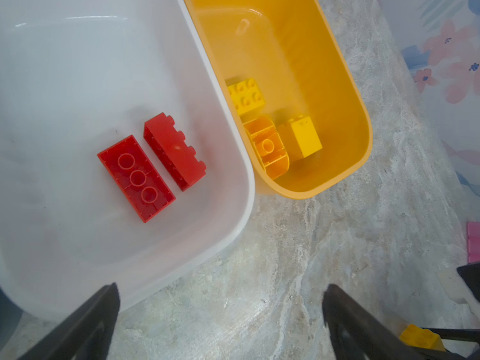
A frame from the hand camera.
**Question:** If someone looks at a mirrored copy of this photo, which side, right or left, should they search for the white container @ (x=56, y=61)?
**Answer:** right

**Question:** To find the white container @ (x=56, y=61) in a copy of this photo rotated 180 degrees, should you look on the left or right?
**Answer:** right

